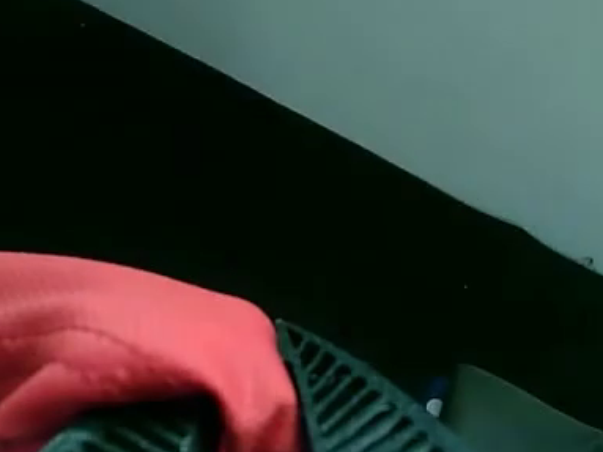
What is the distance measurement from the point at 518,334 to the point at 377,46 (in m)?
0.18

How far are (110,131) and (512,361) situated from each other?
0.25 m

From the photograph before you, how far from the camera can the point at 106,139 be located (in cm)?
38.1

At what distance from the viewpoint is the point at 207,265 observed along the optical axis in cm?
36.4

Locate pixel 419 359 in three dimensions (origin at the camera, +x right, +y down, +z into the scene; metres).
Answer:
(0.063, 0.071, 0.375)

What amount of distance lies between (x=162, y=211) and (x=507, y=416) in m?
0.21

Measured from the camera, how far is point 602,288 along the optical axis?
43.7 cm

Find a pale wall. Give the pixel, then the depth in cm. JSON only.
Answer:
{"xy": [506, 37], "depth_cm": 37.3}

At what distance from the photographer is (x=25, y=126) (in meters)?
0.37

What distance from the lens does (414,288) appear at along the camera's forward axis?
0.40 m

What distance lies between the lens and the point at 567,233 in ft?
1.49

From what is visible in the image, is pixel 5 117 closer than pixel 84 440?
No

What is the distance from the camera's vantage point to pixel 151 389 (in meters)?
0.10

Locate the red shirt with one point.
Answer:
(33,326)

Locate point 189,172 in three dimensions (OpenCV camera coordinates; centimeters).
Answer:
(-6.1, -2.9, 38.7)

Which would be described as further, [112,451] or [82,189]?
[82,189]

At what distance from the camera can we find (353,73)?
1.380 feet

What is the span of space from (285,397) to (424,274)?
0.30 m
